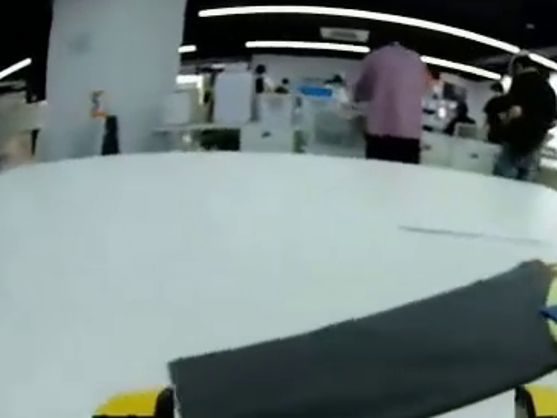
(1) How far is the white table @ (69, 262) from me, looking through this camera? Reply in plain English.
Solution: 34.4cm.
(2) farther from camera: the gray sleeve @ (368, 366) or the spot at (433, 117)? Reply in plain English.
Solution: The spot at (433, 117).
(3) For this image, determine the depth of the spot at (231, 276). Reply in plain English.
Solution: It's 32.2cm away.
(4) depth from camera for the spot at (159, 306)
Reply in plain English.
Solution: Looks like 26.9cm.
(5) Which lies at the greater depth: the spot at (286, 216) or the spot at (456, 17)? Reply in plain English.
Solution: The spot at (456, 17) is deeper.
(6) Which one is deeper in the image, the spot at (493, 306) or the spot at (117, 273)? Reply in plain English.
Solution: The spot at (117, 273), it's more distant.
